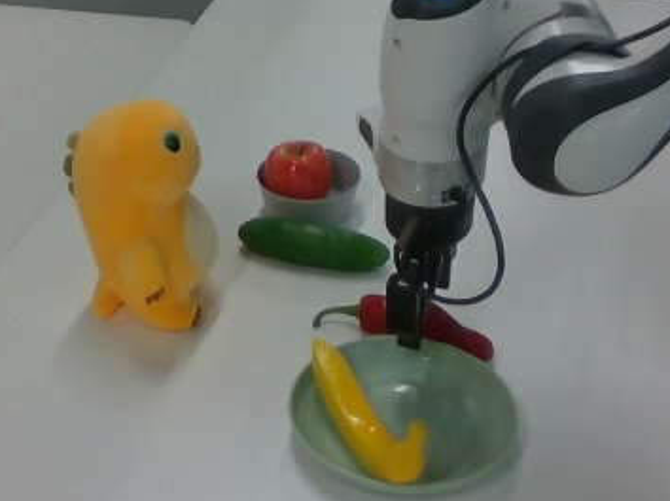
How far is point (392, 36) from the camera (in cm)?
85.9
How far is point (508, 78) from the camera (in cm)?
85.8
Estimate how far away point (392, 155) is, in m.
0.926
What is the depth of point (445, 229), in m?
0.968
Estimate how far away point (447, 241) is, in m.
0.977
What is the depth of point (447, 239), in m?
0.975
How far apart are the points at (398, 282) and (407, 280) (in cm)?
0.8
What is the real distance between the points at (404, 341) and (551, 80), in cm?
31.6
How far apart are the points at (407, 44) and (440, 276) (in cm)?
32.0
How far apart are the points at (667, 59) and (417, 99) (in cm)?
17.6
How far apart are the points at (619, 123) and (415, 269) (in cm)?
24.7
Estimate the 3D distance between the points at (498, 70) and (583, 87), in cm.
9.3
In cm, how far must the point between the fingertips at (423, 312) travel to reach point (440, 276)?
4.1
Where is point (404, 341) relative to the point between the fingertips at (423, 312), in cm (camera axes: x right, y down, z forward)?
-2.5, 2.5, -3.8
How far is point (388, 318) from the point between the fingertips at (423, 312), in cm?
9.2
